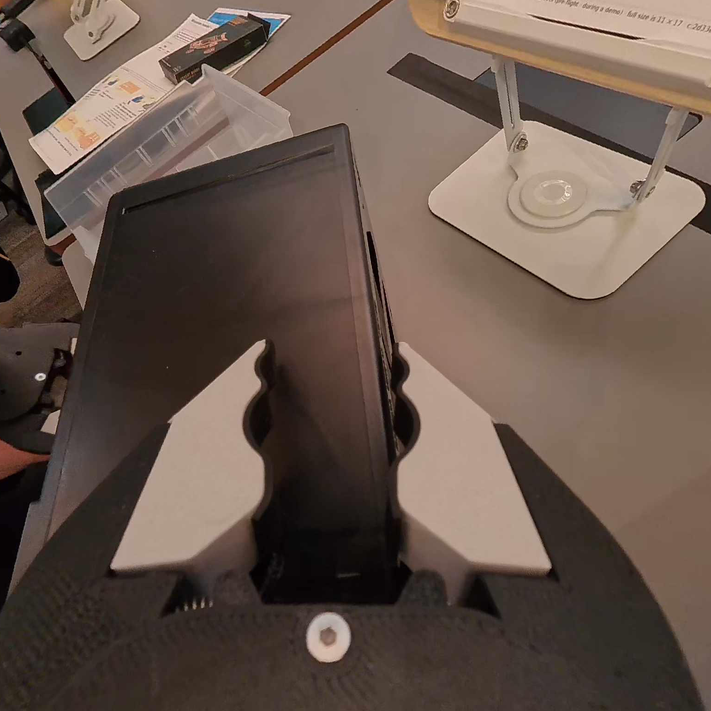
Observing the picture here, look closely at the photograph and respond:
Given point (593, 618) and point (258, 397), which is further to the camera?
point (258, 397)

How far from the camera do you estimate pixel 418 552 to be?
69 mm

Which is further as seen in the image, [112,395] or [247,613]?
[112,395]

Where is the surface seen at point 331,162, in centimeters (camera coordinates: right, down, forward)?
(-1.4, -10.3, 20.7)

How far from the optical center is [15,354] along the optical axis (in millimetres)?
256

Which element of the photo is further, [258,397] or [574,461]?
[574,461]

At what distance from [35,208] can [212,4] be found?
578mm

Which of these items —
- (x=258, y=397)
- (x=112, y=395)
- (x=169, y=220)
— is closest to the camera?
(x=258, y=397)

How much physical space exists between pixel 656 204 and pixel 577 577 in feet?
1.499

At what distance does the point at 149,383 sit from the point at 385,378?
108mm

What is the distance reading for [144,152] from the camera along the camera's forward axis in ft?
1.734

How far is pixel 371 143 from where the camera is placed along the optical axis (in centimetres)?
53.3

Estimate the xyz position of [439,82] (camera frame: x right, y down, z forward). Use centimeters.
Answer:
(11.4, -37.9, 55.6)

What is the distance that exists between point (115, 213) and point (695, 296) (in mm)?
465

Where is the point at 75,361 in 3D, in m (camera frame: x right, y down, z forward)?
(-0.143, 0.004, 0.180)

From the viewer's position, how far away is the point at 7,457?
26.3 cm

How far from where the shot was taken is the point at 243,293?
6.96 inches

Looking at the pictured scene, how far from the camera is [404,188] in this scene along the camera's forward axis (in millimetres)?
484

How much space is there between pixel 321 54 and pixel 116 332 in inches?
27.50

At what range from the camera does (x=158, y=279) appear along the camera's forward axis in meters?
0.195

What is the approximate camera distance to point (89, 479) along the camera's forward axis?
0.480ft

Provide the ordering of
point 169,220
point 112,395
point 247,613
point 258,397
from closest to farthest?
point 247,613, point 258,397, point 112,395, point 169,220

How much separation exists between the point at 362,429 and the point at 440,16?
0.365 meters
